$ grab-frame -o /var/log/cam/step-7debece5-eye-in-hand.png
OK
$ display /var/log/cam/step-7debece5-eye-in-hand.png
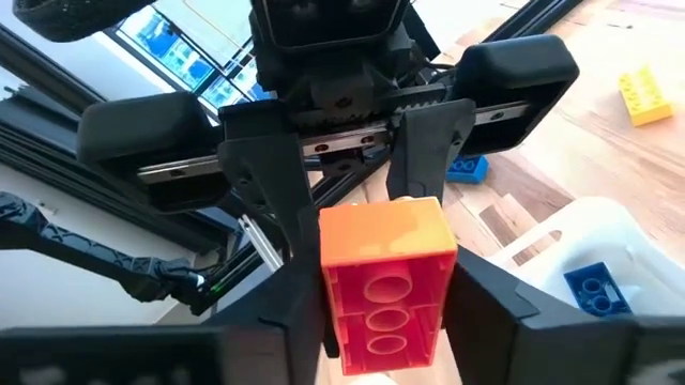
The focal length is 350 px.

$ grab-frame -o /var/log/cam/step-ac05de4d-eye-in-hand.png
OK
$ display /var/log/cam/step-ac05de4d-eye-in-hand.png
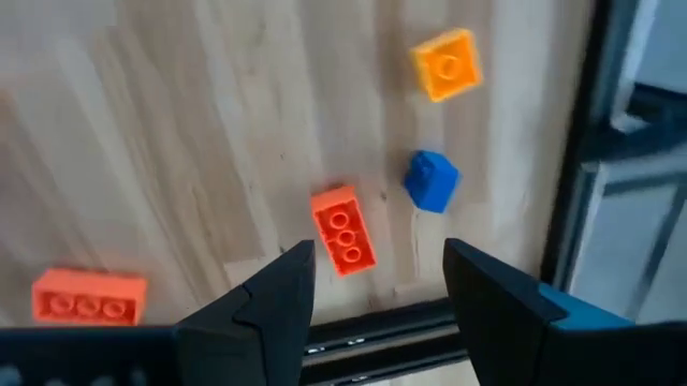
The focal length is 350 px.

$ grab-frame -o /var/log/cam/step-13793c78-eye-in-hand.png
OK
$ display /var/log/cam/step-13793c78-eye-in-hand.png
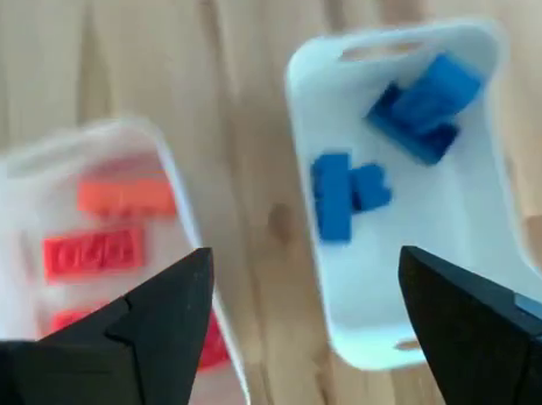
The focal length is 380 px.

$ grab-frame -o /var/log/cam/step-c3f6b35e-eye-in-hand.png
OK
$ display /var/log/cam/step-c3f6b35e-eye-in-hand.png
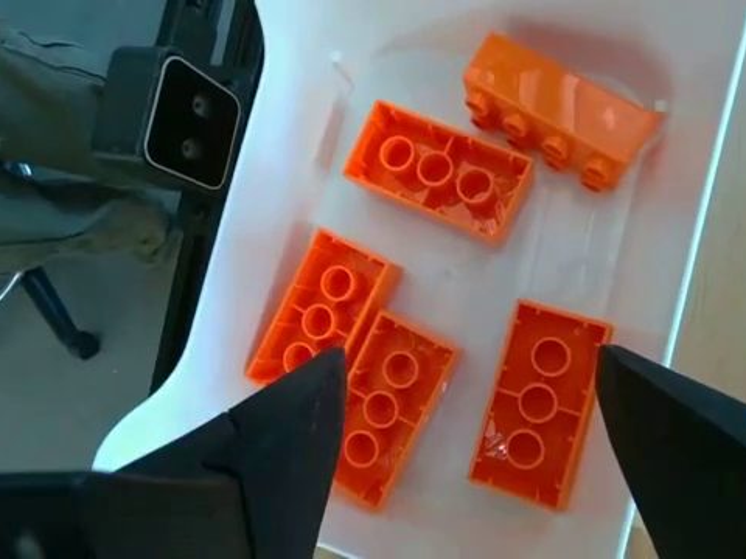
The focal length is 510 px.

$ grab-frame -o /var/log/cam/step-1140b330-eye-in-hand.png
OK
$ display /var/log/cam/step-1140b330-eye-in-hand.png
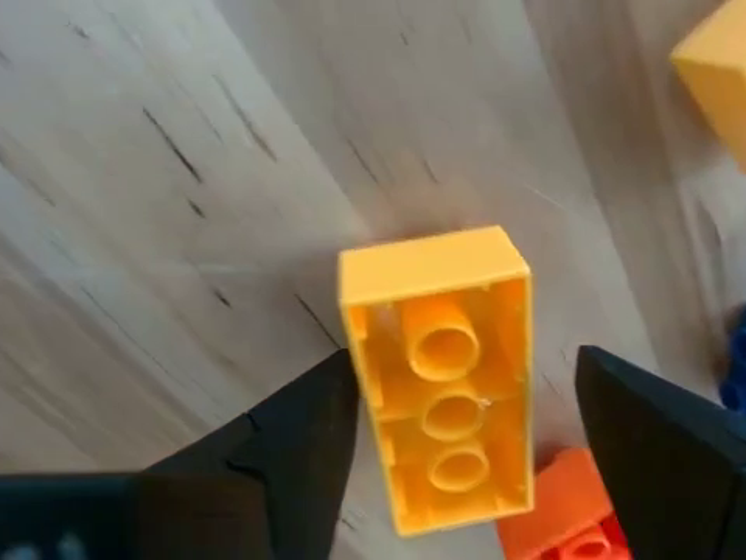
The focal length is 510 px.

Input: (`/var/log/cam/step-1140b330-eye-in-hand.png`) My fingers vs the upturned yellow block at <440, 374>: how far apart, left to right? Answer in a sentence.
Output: It comes to 7 mm to the left.
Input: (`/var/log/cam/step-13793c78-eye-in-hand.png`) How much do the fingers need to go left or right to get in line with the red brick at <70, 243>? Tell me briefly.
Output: About 157 mm to the left, I think.
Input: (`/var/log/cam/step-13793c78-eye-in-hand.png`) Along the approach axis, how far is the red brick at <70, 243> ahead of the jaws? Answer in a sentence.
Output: I'd say 146 mm.
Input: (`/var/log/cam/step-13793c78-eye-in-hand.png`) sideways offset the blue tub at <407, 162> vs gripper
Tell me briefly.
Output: Something like 94 mm to the right.
